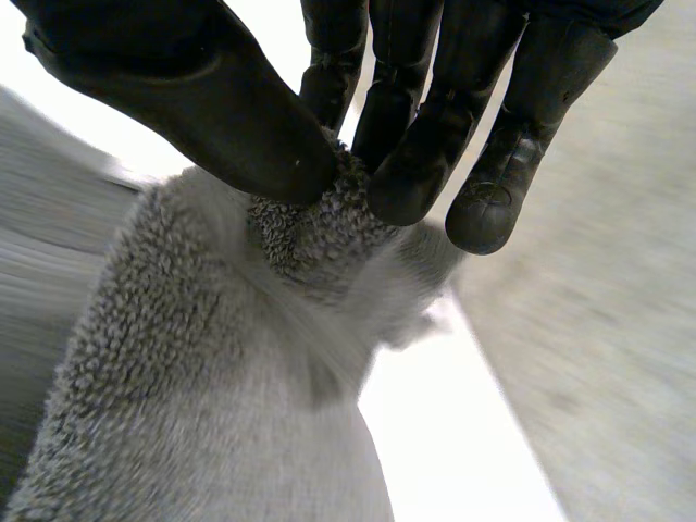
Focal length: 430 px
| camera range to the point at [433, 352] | 0.514 m |
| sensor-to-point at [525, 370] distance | 0.586 m |
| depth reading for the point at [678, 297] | 0.496 m |
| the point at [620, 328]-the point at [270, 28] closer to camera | The point at [620, 328] |
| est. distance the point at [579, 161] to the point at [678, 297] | 0.206 m |
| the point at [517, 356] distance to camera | 0.594 m |
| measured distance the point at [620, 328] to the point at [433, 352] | 0.237 m |
